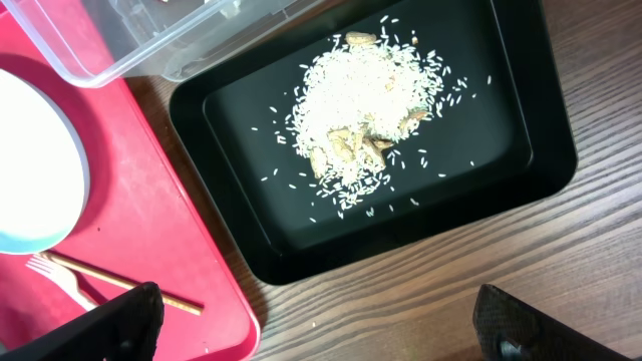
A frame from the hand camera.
Q1. Work out how far left or right the white plate @ (x=43, y=156) is from the claw. Measure in mm. Return JSON. Count right as positive.
A1. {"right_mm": -263}

Q2. The white plate @ (x=43, y=156): still ahead of the fingertips after they advance 300 mm in the direction they face? Return JSON.
A2. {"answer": false}

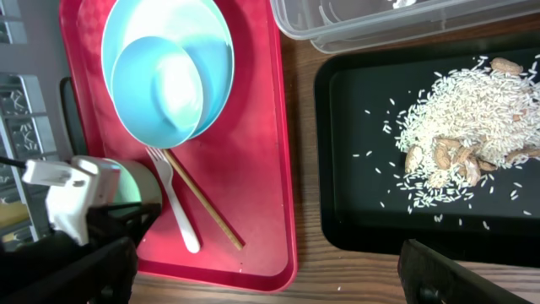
Q3. Work out how far left or right the bowl @ (x=156, y=85) is from the claw. Measure in mm. Return JSON. Count right as positive.
A3. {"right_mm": -140}

Q4. The bowl @ (x=156, y=85): still ahead of the fingertips after they advance 700 mm in the direction they face? Return JSON.
A4. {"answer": false}

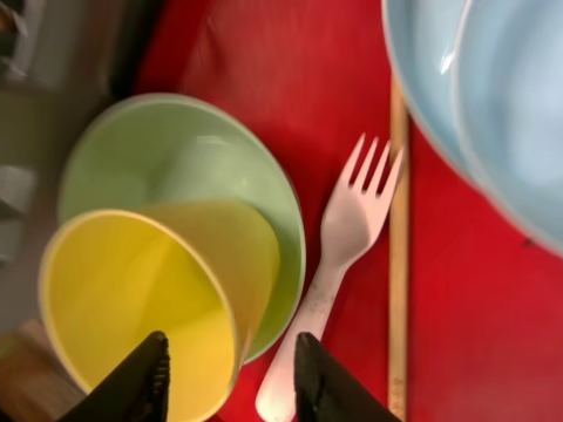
Q5. Work out how far left or right the plate @ (x=165, y=151) is from the claw. Measure in mm. Return JSON. Use signs: + is right.
A5. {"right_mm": -32}

Q6. The plate @ (x=165, y=151): still ahead of the fingertips after they advance 40 mm in the direction they face? Return JSON.
A6. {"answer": true}

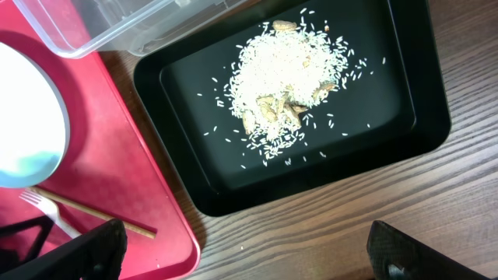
Q7. Work out how far left or right the white plate @ (x=33, y=112) is from the claw. Measure in mm. Return JSON. Positive means right.
A7. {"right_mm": -261}

Q8. The white plate @ (x=33, y=112): still ahead of the fingertips after they advance 300 mm in the direction they face? Return JSON.
A8. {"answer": false}

